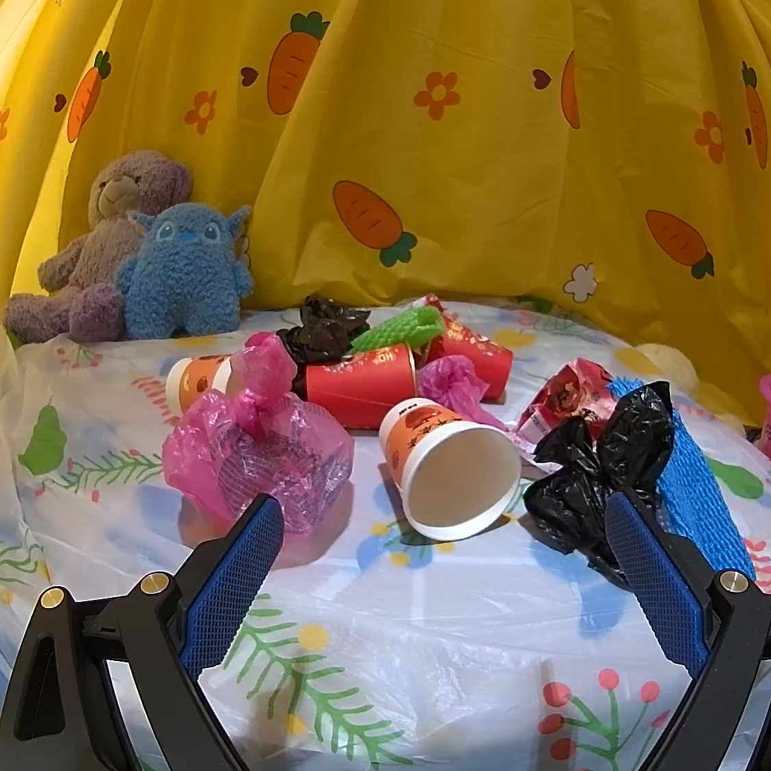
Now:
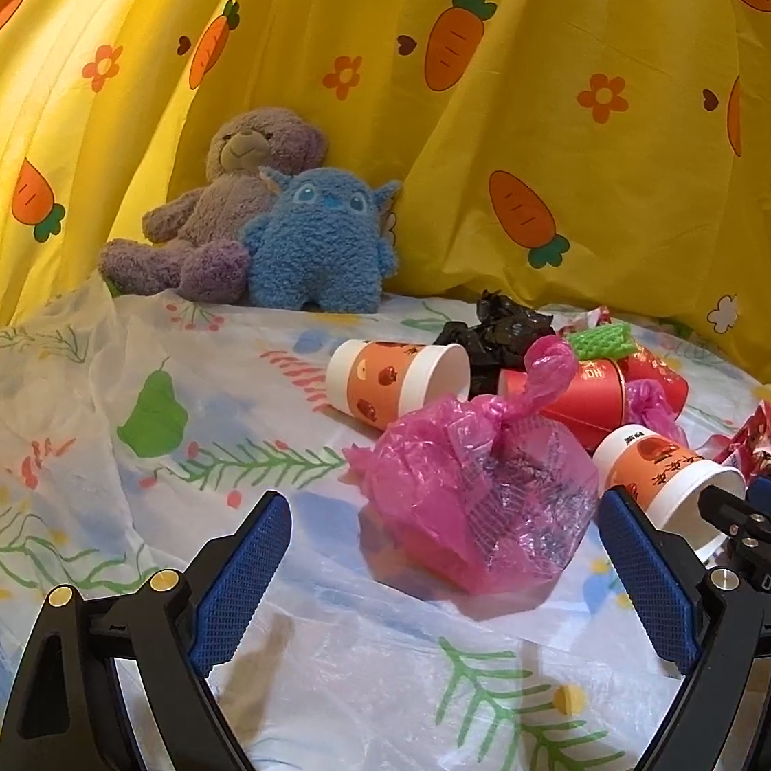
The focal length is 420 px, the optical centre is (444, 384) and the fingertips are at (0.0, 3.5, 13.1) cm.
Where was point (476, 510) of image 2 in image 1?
[220, 476]
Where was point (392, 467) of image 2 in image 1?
[172, 450]
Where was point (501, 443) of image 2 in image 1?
[258, 425]
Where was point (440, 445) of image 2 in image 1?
[202, 430]
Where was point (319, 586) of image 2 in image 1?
[139, 549]
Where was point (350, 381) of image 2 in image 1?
[180, 393]
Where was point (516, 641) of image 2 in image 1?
[278, 588]
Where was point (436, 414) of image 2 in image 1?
[197, 406]
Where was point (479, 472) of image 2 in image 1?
[218, 445]
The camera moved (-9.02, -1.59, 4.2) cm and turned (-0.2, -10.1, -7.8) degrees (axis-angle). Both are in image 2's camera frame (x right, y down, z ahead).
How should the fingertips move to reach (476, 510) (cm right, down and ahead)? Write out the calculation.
In image 1: (220, 476)
Lens distortion: too large to triangulate
Estimated depth ≈ 14.9 cm
Right of the camera ≈ 1.2 cm
Down from the camera ≈ 4.7 cm
From the fingertips = (right, down, depth) - fingertips = (1.2, 4.7, 14.9) - (0.0, 3.5, 13.1) = (1.2, 1.2, 1.8) cm
Is that point where the fingertips would close? maybe
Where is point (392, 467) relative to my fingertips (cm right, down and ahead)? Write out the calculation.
In image 1: (172, 450)
Lens distortion: too large to triangulate
Estimated depth ≈ 16.1 cm
Right of the camera = (x - centre x) * depth / focal length = (392 - 444) * 16.1 / 420 = -2.0 cm
Down from the camera = (y - centre y) * depth / focal length = (467 - 384) * 16.1 / 420 = 3.2 cm
From the fingertips = (right, down, depth) - fingertips = (-2.0, 3.2, 16.1) - (0.0, 3.5, 13.1) = (-2.0, -0.3, 3.0) cm
Is that point where the fingertips would close? no
